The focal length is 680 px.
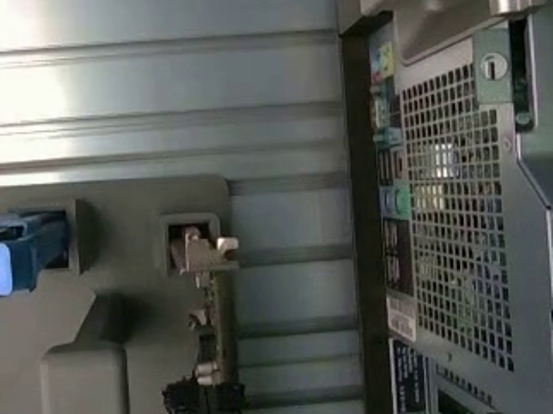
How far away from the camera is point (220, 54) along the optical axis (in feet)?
1.211

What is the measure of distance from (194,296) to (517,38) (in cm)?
20.8

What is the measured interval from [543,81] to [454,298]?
0.098 m

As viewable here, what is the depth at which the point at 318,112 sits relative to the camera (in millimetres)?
379

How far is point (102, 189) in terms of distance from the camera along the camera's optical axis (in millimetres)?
357

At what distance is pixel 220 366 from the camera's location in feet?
0.958

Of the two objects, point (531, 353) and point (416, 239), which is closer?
point (531, 353)

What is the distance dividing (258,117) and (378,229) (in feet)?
0.287

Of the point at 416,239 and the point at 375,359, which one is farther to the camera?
the point at 375,359

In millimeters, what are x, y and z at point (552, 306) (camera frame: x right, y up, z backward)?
(84, -31, -223)

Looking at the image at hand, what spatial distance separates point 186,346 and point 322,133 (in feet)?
0.454

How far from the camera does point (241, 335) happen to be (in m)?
0.376

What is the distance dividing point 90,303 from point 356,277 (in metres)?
0.144

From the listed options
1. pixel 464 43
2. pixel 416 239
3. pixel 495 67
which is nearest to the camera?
pixel 495 67

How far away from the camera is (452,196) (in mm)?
285

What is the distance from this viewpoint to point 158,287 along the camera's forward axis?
1.193 feet

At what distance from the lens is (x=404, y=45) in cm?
32.3

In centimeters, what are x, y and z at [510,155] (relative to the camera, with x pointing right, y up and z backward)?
(7.7, 1.7, -23.8)

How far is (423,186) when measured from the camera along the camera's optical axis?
31.5 centimetres

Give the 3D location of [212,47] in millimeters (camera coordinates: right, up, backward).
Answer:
(-36, 87, -368)

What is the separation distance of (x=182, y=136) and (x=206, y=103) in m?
0.022

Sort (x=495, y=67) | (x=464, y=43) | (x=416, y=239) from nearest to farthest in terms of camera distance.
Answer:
(x=495, y=67), (x=464, y=43), (x=416, y=239)

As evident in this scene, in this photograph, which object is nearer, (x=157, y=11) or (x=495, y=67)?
(x=495, y=67)
